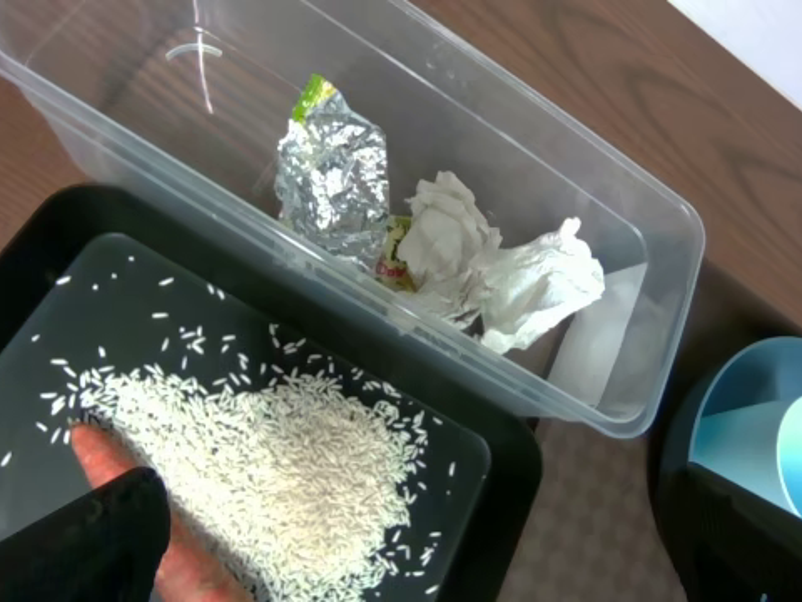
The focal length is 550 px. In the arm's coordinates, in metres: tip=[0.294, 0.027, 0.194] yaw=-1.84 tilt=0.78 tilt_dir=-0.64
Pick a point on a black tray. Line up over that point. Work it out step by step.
Black tray: pixel (14, 308)
Going straight down, the gripper lands at: (275, 461)
Error right in the picture ≈ -0.122 m
Error up in the picture ≈ 0.068 m
Picture right, in the arm's axes = (cos(yaw), sin(yaw)) = (cos(-1.84), sin(-1.84)) = (-0.266, -0.964)
Picture up, in the arm's axes = (-sin(yaw), cos(yaw)) = (0.964, -0.266)
Move = error right * picture right + error up * picture up = -0.122 * (-0.266, -0.964) + 0.068 * (0.964, -0.266) = (0.098, 0.100) m
Target = tip + move = (0.294, 0.027) + (0.098, 0.100) = (0.392, 0.127) m
Distance to move = sqrt(0.098^2 + 0.100^2) = 0.140 m
Already lined up (within 0.02 m)? 0.140 >= 0.02, so no
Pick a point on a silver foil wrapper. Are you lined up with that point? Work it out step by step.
Silver foil wrapper: pixel (333, 147)
Going straight down, the gripper lands at: (275, 461)
Error right in the picture ≈ 0.014 m
Error up in the picture ≈ 0.159 m
Picture right, in the arm's axes = (cos(yaw), sin(yaw)) = (cos(-1.84), sin(-1.84)) = (-0.266, -0.964)
Picture up, in the arm's axes = (-sin(yaw), cos(yaw)) = (0.964, -0.266)
Move = error right * picture right + error up * picture up = 0.014 * (-0.266, -0.964) + 0.159 * (0.964, -0.266) = (0.150, -0.056) m
Target = tip + move = (0.294, 0.027) + (0.150, -0.056) = (0.444, -0.029) m
Distance to move = sqrt(0.150^2 + (-0.056)^2) = 0.160 m
Lined up (within 0.02 m)? 0.160 >= 0.02, so no
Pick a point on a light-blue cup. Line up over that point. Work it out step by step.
Light-blue cup: pixel (794, 448)
Going straight down, the gripper lands at: (275, 461)
Error right in the picture ≈ 0.289 m
Error up in the picture ≈ 0.007 m
Picture right, in the arm's axes = (cos(yaw), sin(yaw)) = (cos(-1.84), sin(-1.84)) = (-0.266, -0.964)
Picture up, in the arm's axes = (-sin(yaw), cos(yaw)) = (0.964, -0.266)
Move = error right * picture right + error up * picture up = 0.289 * (-0.266, -0.964) + 0.007 * (0.964, -0.266) = (-0.070, -0.280) m
Target = tip + move = (0.294, 0.027) + (-0.070, -0.280) = (0.224, -0.253) m
Distance to move = sqrt((-0.070)^2 + (-0.280)^2) = 0.289 m
Already lined up (within 0.02 m)? 0.289 >= 0.02, so no
